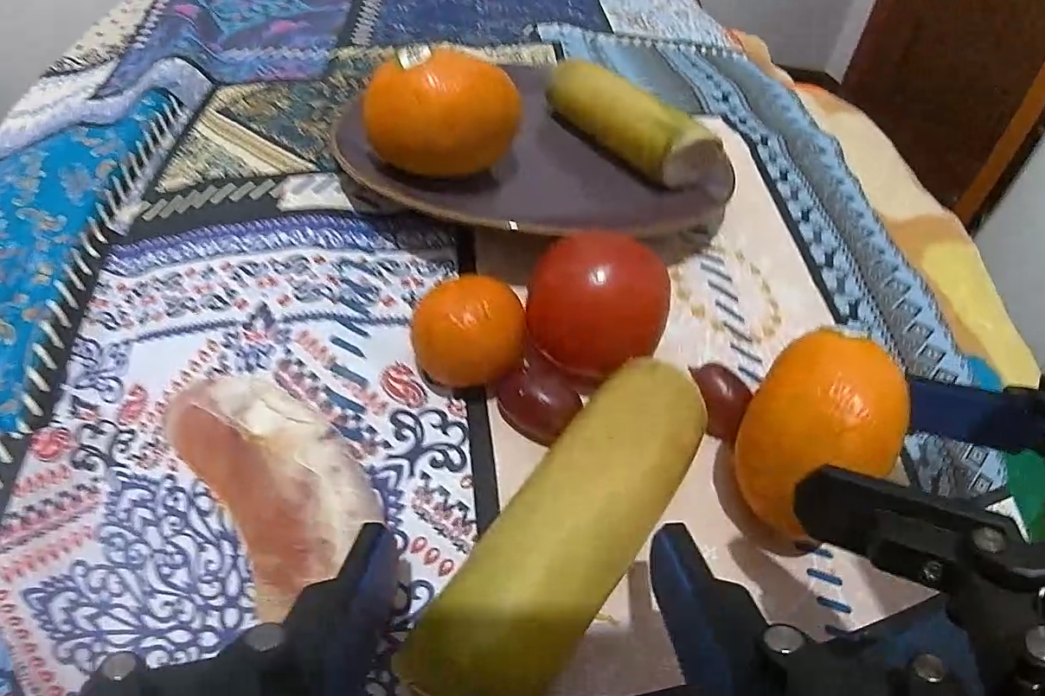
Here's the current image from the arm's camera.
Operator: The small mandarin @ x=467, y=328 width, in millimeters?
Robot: 35 millimeters.
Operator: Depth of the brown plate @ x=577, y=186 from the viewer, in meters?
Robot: 0.230 meters.
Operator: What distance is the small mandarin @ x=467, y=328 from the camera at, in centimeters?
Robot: 15.6 centimeters.
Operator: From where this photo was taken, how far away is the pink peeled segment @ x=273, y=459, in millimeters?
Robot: 133 millimeters.
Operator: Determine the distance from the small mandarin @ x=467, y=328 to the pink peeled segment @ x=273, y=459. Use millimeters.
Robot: 68 millimeters.
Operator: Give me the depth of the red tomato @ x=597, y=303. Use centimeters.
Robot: 15.6 centimeters.
